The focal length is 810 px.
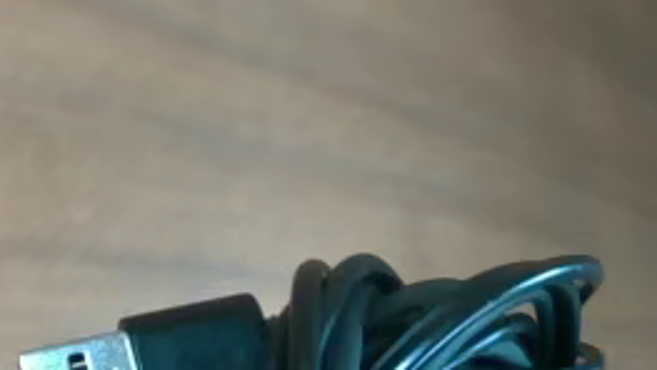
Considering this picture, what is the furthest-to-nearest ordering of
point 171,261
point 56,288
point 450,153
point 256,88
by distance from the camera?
point 450,153
point 256,88
point 171,261
point 56,288

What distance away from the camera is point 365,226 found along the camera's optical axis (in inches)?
16.00

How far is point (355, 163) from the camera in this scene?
0.415m

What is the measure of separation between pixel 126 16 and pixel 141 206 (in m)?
0.082

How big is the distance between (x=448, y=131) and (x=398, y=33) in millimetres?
63

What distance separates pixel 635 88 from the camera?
0.696m

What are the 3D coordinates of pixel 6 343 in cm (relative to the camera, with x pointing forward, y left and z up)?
(25.9, 10.7, -5.3)

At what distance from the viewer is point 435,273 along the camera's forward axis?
0.436m

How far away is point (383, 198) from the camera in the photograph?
1.388 feet

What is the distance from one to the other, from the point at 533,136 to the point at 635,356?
171 mm

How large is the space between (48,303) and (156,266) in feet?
0.158

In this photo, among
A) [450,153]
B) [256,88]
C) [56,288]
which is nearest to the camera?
[56,288]

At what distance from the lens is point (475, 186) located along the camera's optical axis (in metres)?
0.488

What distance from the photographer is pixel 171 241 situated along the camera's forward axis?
1.048 feet

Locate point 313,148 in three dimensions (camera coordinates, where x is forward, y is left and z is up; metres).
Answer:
(0.395, 0.008, 0.017)

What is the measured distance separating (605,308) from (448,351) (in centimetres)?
47.5

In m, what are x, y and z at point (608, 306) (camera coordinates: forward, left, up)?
(0.562, -0.192, -0.084)

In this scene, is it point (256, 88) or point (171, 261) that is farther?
point (256, 88)

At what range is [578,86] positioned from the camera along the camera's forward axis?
2.037ft

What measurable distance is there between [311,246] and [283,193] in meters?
0.027

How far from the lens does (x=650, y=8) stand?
2.536 feet
